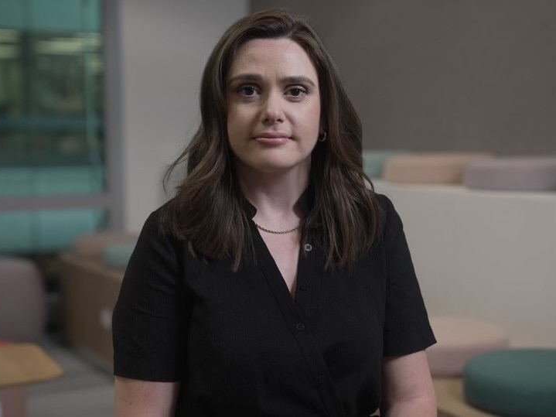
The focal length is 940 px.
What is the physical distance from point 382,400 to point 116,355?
464 mm

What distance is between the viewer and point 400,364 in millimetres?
1594

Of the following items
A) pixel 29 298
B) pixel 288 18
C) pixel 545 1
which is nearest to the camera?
pixel 288 18

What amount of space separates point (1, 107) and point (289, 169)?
450 centimetres

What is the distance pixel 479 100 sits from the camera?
13.0 ft

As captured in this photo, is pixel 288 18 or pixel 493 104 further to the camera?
pixel 493 104

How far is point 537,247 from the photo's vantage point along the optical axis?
9.49ft

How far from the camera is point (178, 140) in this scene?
6.04 metres

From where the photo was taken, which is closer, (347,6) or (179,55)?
(347,6)

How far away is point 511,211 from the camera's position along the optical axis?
2.98m

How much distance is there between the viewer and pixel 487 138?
3931 mm

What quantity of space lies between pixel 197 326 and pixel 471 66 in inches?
111

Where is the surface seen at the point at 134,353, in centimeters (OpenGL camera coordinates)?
(-23, -23, -149)

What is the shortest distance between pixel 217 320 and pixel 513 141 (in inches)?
102

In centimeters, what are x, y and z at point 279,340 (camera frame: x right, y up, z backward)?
(0, -21, -147)

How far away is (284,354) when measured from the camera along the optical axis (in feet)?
4.80

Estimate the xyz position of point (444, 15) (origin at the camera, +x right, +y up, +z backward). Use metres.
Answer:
(0.73, 0.85, -4.15)

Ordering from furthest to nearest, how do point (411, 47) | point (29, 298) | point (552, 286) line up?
point (29, 298), point (411, 47), point (552, 286)

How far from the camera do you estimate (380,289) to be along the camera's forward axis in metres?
1.57

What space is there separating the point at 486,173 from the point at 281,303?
183 centimetres

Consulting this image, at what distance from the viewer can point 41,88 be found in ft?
19.1

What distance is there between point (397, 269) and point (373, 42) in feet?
10.6

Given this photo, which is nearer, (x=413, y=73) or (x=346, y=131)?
(x=346, y=131)
